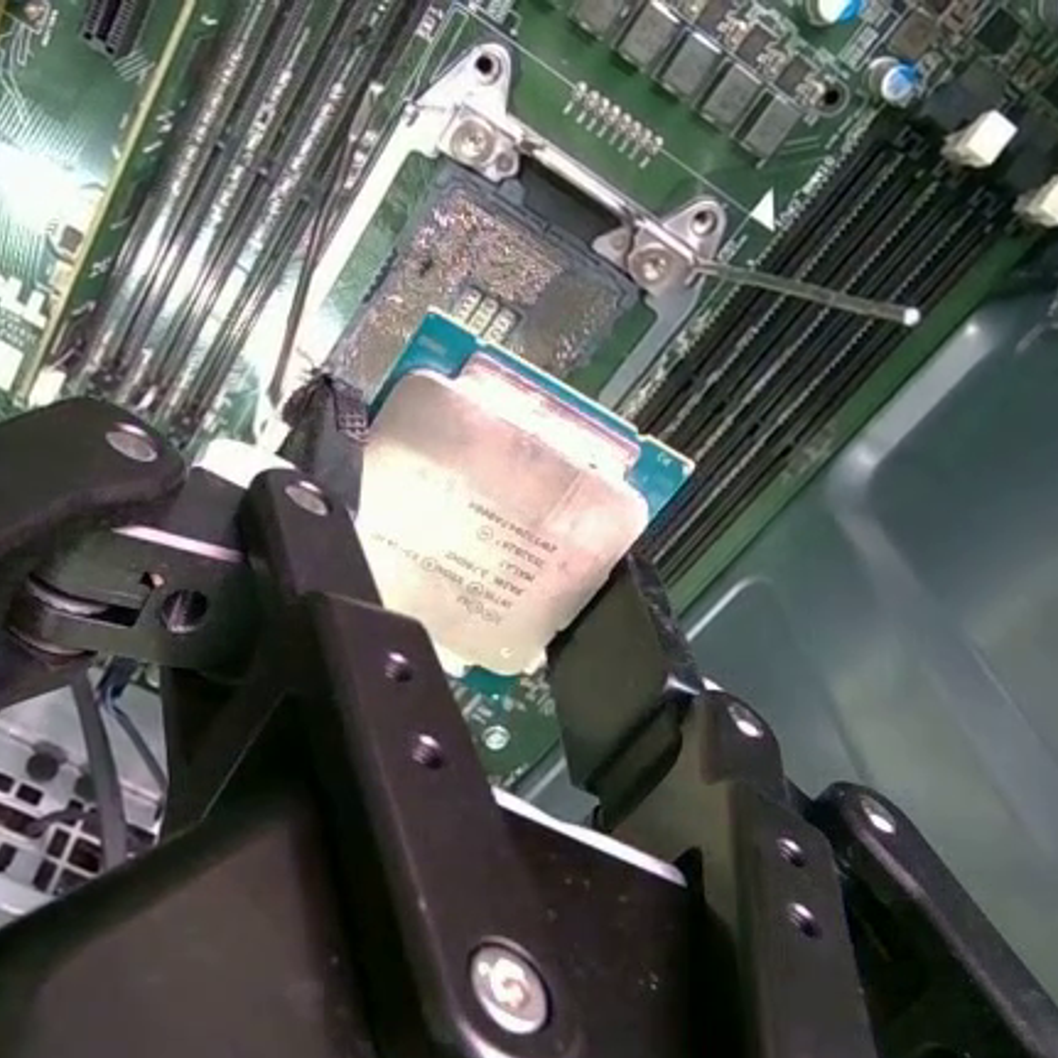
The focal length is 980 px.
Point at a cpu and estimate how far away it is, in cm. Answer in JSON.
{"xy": [499, 519], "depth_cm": 14.6}
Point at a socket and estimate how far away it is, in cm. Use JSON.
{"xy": [499, 246], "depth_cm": 21.2}
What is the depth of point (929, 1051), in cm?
9.8
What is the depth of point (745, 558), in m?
0.253
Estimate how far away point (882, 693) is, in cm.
19.2
